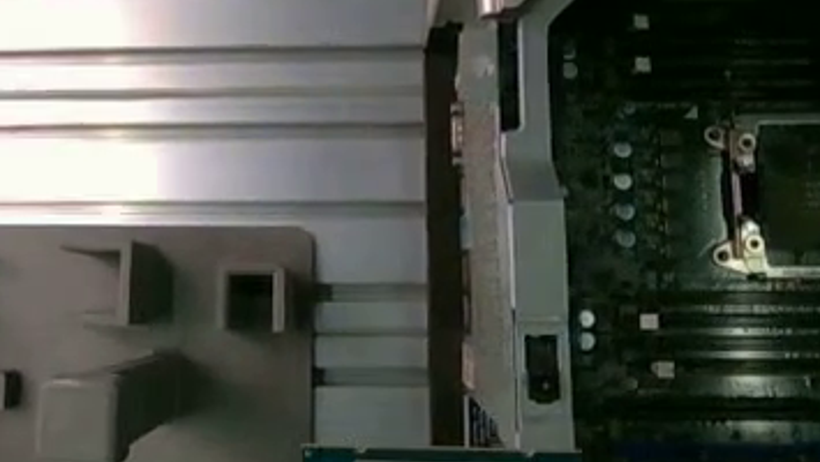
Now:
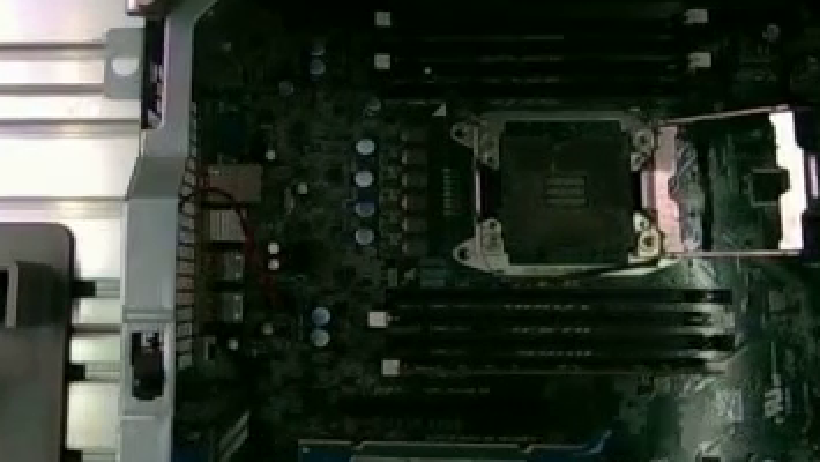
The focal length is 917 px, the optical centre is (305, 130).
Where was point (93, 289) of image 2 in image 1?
[331, 293]
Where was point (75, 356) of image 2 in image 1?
[319, 361]
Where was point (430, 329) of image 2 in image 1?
[695, 331]
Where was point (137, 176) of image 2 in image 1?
[509, 179]
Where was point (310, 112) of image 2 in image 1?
[562, 114]
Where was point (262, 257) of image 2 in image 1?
hidden
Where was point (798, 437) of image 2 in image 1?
out of view
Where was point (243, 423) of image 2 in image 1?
hidden
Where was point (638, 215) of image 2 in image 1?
out of view
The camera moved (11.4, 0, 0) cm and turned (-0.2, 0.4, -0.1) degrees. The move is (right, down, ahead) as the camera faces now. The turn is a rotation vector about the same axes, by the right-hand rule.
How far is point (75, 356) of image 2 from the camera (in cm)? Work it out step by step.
Match in image 1: (319, 361)
Lens distortion: small
With the camera's turn undone = (319, 361) rotated by (0.2, -0.4, 0.1) degrees = (312, 358)
Disparity in x = 312 − 75 = 237 px
Pixels from centre = 312 − 305 = 7 px
Depth = (focal length × move right − pixels from centre × move ahead) ÷ disparity = (917 × 11.4 − 7 × 0) ÷ 237 = (10453.8 − 0) ÷ 237 = 10453.8 ÷ 237 = 44.1 cm
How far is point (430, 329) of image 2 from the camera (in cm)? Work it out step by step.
Match in image 1: (695, 331)
Lens distortion: small
With the camera's turn undone = (695, 331) rotated by (0.2, -0.4, 0.1) degrees = (687, 328)
Disparity in x = 687 − 430 = 257 px
Pixels from centre = 687 − 305 = 382 px
Depth = (focal length × move right − pixels from centre × move ahead) ÷ disparity = (917 × 11.4 − 382 × 0) ÷ 257 = (10453.8 − 0) ÷ 257 = 10453.8 ÷ 257 = 40.7 cm
